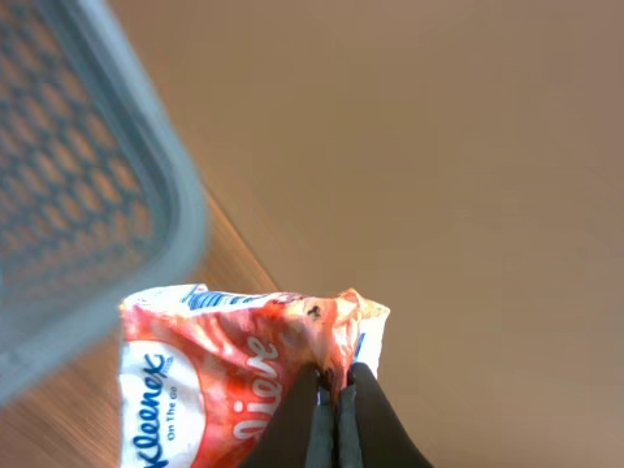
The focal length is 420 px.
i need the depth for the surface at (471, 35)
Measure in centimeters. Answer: 46.6
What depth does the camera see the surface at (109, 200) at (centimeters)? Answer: 33.5
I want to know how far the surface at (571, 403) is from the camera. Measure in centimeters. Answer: 65.8
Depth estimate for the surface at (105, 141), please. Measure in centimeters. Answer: 31.9
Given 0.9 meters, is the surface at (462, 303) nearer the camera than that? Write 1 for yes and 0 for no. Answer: 1
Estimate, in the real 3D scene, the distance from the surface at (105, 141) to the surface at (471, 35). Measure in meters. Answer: 0.395
